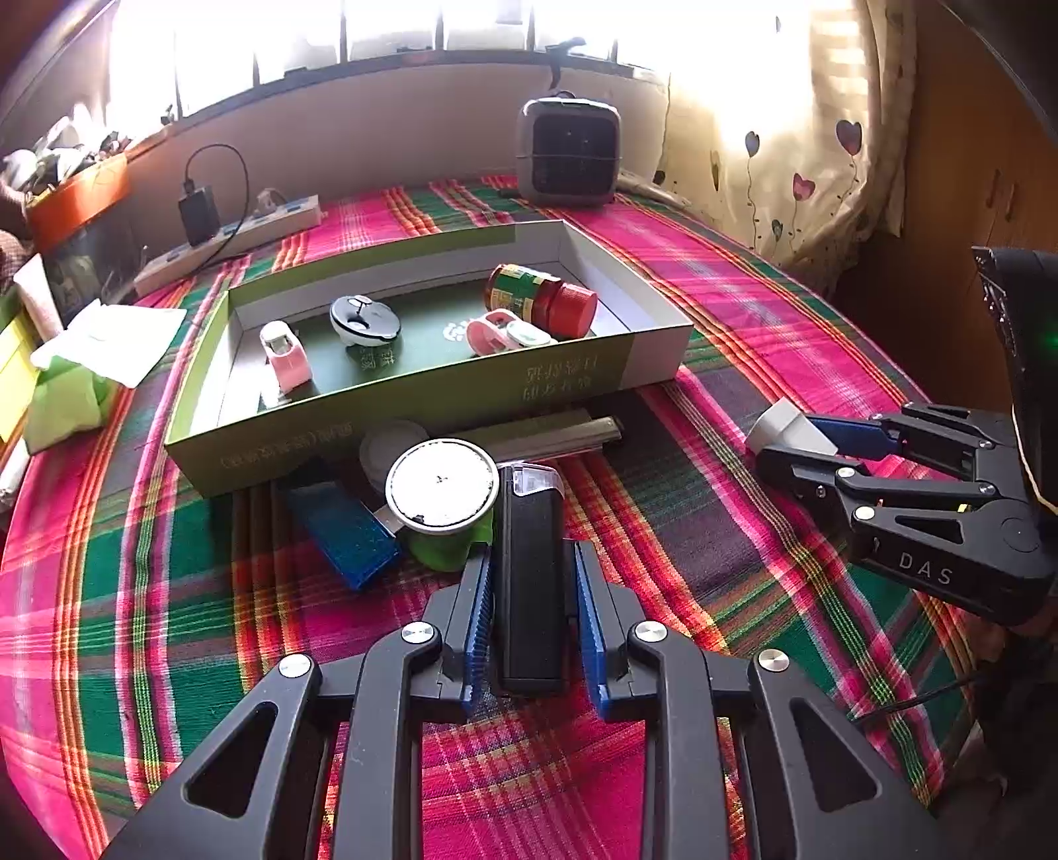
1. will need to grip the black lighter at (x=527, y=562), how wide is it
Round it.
approx. 2 cm
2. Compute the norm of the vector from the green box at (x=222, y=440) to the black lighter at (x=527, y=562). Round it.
approx. 12 cm
